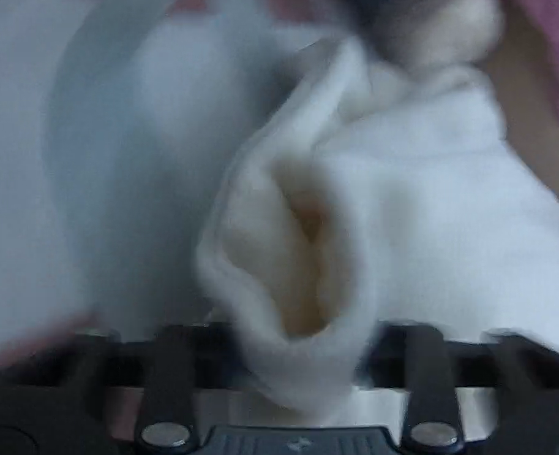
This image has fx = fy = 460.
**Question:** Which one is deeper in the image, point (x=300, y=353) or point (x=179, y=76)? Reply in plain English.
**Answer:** Point (x=179, y=76).

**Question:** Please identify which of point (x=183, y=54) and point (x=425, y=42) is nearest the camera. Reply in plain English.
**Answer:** Point (x=183, y=54) is closer.

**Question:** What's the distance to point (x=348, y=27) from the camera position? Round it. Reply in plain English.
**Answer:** Estimated at 14 in.

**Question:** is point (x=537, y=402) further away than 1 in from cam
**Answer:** yes

